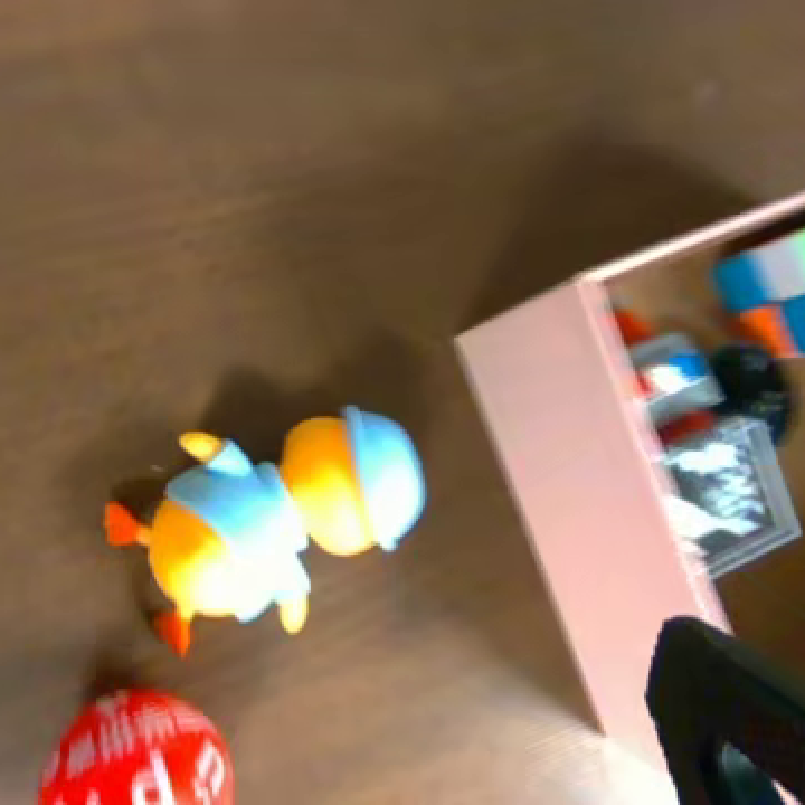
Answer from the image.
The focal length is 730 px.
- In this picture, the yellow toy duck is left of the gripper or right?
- left
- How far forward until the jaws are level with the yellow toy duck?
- 13.9 cm
